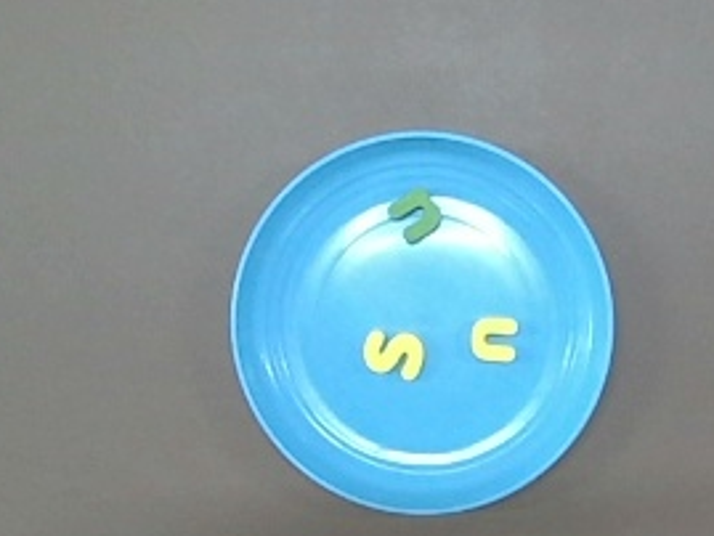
For a 47 centimeters opening, is the blue plate narrow enough?
[A] Yes [B] No
Answer: A
What distance is the blue plate from the camera at?
[A] 116.3 centimeters [B] 54.7 centimeters
Answer: B
